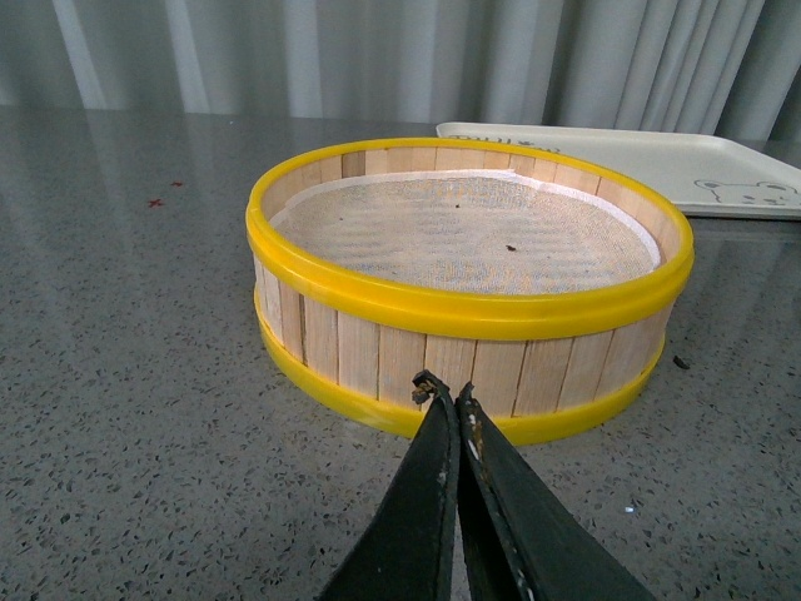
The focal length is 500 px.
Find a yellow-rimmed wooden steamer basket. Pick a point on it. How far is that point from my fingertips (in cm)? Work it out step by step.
Where the fingertips would meet: pixel (443, 413), depth: about 10.2 cm
Yellow-rimmed wooden steamer basket: pixel (555, 362), depth: about 18.0 cm
Forward = object depth - fingertip depth = 18.0 - 10.2 = 7.8 cm
Right of the fingertips: about 4.7 cm
Down from the fingertips: about -0.2 cm
Total distance = sqrt(forward^2 + right^2 + down^2) = sqrt(7.8^2 + 4.7^2 + (-0.2)^2) = 9.1 cm
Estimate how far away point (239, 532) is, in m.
0.16
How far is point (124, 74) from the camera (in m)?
0.68
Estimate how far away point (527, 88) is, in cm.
67.0
